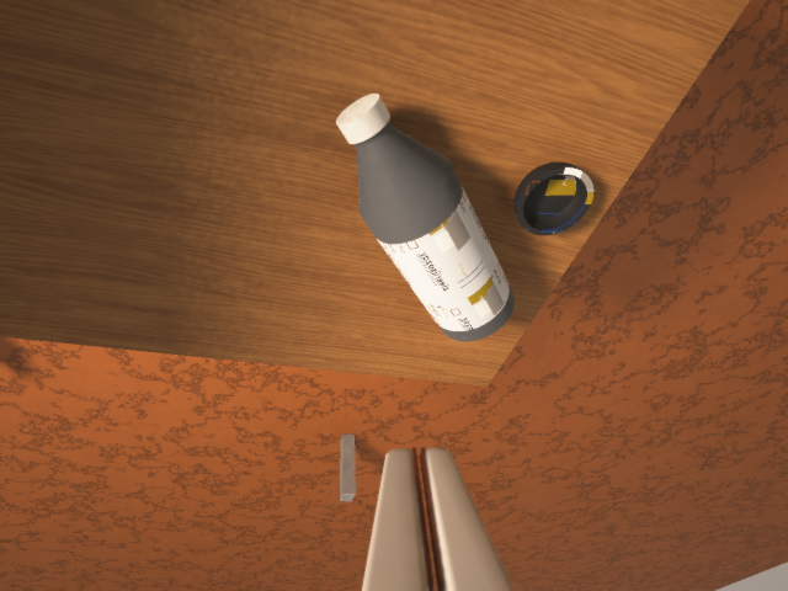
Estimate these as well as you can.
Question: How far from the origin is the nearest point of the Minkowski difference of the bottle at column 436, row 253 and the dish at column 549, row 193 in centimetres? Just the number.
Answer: 2.9

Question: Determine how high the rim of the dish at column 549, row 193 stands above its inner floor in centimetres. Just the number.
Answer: 1.5

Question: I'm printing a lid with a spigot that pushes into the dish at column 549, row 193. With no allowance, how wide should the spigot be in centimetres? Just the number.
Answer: 4.9

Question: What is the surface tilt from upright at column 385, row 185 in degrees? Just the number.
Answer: 58

